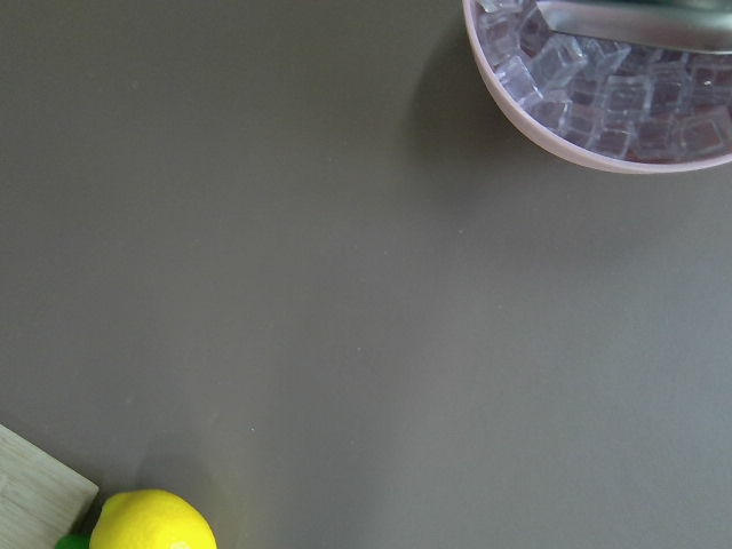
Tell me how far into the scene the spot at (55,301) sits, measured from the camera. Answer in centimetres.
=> 39.6 cm
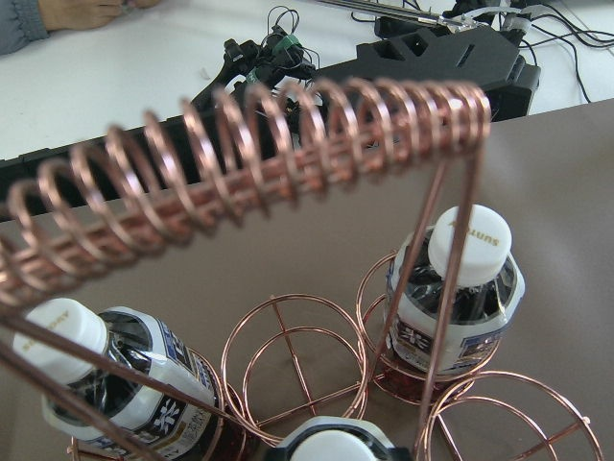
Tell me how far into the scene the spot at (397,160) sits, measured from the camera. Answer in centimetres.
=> 7.9 cm
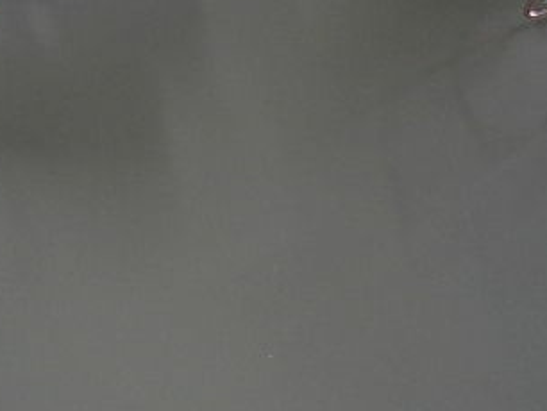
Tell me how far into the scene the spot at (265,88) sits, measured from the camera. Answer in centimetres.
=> 46.5 cm
